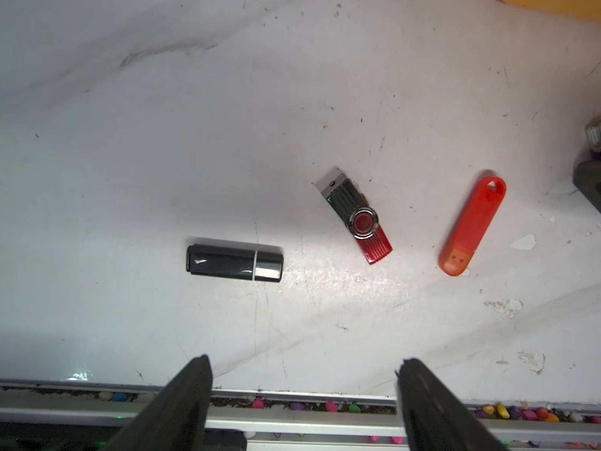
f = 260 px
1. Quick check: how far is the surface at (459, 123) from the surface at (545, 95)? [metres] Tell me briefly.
The distance separating the surface at (459, 123) and the surface at (545, 95) is roughly 0.056 m.
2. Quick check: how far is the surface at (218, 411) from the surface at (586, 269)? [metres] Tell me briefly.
The distance separating the surface at (218, 411) and the surface at (586, 269) is roughly 0.287 m.
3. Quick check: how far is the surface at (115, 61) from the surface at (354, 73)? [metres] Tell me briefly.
The distance separating the surface at (115, 61) and the surface at (354, 73) is roughly 0.124 m.
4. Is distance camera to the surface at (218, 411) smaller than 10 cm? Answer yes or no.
No
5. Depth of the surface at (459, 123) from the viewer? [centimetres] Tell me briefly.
The surface at (459, 123) has a depth from the camera of 15.3 cm.
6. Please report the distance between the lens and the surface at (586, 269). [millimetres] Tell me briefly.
Looking through the camera, the surface at (586, 269) is about 182 mm away.
